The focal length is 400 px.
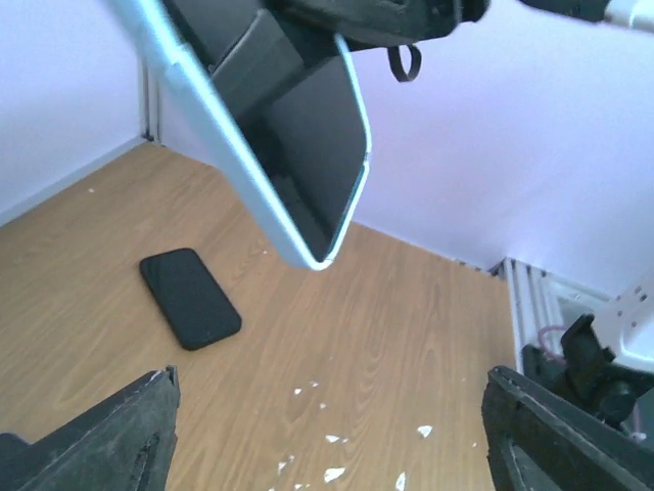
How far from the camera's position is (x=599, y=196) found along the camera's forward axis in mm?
635

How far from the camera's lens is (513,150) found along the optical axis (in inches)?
24.81

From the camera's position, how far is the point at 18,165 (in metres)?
0.533

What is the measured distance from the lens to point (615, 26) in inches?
8.98

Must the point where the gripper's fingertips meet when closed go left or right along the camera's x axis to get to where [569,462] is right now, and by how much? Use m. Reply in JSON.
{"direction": "right", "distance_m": 0.034}

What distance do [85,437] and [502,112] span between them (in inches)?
26.12

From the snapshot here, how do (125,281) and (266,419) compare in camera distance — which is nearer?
(266,419)

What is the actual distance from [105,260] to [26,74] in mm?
250

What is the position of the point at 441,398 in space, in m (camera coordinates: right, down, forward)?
(0.142, 0.181, 0.487)

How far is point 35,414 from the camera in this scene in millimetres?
361

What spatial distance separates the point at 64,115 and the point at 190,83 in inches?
24.59

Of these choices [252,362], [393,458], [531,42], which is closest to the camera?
[393,458]

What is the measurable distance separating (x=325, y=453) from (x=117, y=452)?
1.252 ft

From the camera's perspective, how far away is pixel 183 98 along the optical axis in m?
0.088

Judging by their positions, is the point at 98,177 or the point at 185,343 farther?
the point at 98,177

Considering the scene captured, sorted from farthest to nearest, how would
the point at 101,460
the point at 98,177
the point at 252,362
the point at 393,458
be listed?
the point at 98,177 → the point at 252,362 → the point at 393,458 → the point at 101,460

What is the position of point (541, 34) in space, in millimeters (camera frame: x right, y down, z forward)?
(290, -290, 534)

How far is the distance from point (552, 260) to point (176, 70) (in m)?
0.780

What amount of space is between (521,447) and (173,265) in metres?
0.506

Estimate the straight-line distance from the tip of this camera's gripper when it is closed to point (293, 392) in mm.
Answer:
371

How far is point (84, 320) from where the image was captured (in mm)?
441

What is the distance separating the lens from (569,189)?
2.103 ft

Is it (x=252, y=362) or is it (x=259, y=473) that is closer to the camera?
(x=259, y=473)

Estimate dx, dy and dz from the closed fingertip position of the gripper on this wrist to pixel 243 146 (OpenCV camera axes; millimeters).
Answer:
(-21, -60, 6)

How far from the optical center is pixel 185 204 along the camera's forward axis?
2.076 ft

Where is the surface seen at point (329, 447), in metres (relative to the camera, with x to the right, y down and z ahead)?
(0.004, 0.202, 0.408)

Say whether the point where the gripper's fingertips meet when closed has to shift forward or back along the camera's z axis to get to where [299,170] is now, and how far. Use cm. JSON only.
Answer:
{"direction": "forward", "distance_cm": 3.3}
